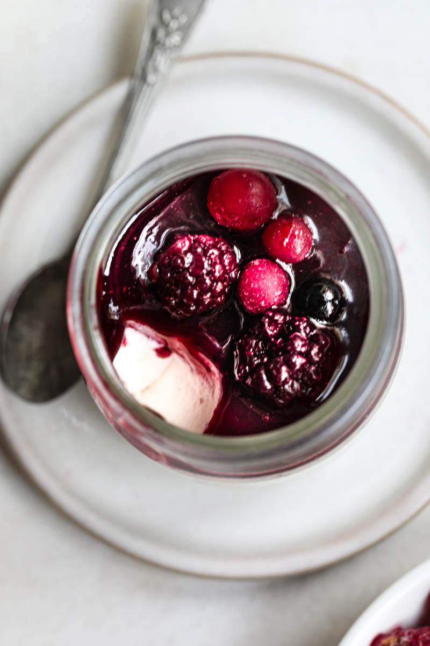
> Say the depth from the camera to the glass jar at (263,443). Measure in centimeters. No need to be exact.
~20 cm
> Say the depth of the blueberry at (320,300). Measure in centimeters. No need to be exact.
~22 cm
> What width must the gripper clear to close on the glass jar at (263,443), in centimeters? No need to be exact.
~8 cm
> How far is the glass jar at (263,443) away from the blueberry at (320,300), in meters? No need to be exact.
~0.04 m
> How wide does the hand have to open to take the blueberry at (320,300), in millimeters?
~12 mm
